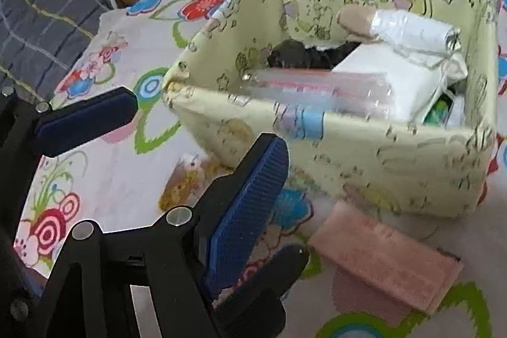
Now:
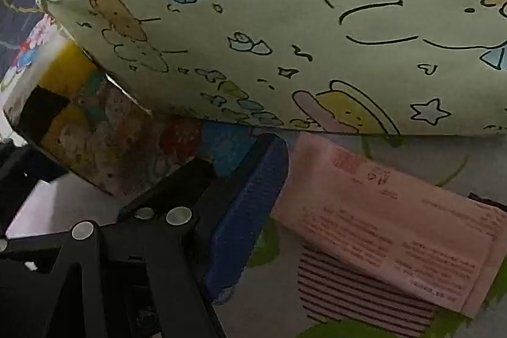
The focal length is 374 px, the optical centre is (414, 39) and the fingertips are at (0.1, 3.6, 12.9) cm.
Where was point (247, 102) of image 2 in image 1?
[311, 183]
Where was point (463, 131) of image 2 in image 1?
[437, 213]
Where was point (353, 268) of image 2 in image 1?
[366, 282]
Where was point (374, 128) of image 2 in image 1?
[386, 205]
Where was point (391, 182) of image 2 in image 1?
[393, 237]
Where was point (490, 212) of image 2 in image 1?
[447, 259]
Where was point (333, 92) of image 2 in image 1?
[368, 188]
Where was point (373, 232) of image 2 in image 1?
[380, 264]
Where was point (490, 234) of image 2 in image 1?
[445, 271]
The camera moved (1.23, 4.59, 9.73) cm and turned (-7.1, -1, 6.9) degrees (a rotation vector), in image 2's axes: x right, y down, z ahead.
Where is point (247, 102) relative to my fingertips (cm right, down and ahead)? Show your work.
In image 1: (311, 183)
Lens distortion: significant, but it mostly cancels in the depth
With the camera's turn undone = (311, 183) rotated by (7.1, 1, -6.9) degrees = (336, 142)
Shift in x = 336 - 247 = 89 px
Pixels from centre = 336 - 414 = -78 px
Depth = (focal length · move right - pixels from centre · move ahead) / shift = (374 · 1.23 - (-78) · 9.73) / 89 = (460.02 - (-758.94)) / 89 = 1218.96 / 89 = 13.7 cm
Right of the camera ≈ -6.6 cm
Down from the camera ≈ 2.5 cm
From the fingertips = (right, down, depth) - fingertips = (-6.6, 2.5, 13.7) - (0.1, 3.6, 12.9) = (-6.7, -1.1, 0.8) cm
Would closing now pinch that exact spot? no
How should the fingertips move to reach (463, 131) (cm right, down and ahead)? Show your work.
In image 1: (437, 213)
Lens distortion: too large to triangulate
Depth by eye ≈ 13.3 cm
Right of the camera = (x - centre x) · depth / focal length = (463 - 414) · 13.3 / 374 = 1.7 cm
Down from the camera = (y - centre y) · depth / focal length = (131 - 39) · 13.3 / 374 = 3.3 cm
From the fingertips = (right, down, depth) - fingertips = (1.7, 3.3, 13.3) - (0.1, 3.6, 12.9) = (1.6, -0.3, 0.4) cm
Would closing now pinch that exact spot? yes
